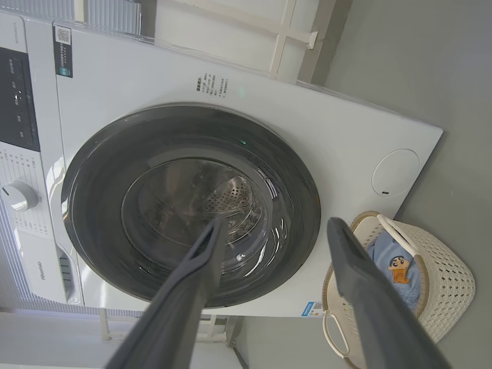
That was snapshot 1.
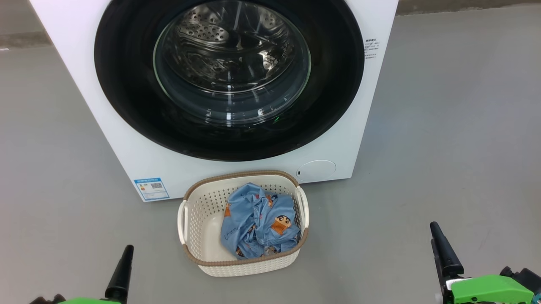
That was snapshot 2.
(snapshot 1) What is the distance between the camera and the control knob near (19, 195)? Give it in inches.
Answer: 16 inches
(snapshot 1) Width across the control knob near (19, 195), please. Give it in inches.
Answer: 2 inches
